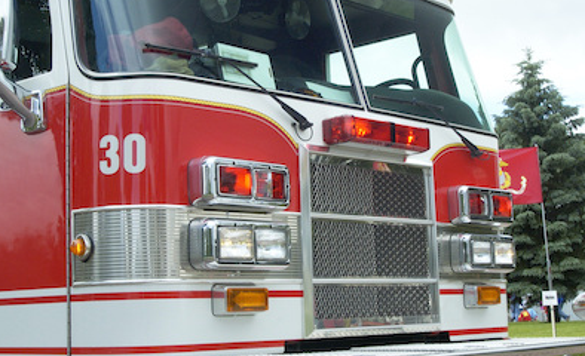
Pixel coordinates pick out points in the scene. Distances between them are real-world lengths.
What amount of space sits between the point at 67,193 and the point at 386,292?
1.51m

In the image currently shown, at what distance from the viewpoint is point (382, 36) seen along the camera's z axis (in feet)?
17.2

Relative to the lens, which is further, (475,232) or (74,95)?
(475,232)

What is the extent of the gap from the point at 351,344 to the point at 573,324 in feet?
85.9

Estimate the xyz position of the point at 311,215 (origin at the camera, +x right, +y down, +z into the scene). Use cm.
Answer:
(8, 15, 415)

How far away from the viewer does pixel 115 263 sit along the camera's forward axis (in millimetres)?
3703

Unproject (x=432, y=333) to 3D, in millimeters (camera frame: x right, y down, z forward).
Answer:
(651, 719, 4754)

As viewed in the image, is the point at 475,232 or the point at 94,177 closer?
the point at 94,177

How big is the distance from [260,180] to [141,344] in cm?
75

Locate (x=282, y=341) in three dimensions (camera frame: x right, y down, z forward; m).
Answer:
(-0.04, 0.64, 4.02)

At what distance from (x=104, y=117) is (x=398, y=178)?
1475 millimetres

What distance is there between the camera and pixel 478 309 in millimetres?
5023

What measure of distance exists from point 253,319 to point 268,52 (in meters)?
1.25

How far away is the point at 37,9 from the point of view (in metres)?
4.16

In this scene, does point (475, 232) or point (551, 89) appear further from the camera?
point (551, 89)

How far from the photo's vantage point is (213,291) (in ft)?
12.4

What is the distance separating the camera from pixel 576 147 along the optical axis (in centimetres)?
3612

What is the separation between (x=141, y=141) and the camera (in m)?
3.72

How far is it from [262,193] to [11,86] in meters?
1.07

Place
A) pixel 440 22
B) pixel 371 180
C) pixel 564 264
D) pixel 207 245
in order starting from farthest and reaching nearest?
1. pixel 564 264
2. pixel 440 22
3. pixel 371 180
4. pixel 207 245

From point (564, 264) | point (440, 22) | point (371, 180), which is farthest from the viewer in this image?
point (564, 264)

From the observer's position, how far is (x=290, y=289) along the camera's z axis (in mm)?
4051

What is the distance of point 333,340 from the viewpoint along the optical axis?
4.30 meters
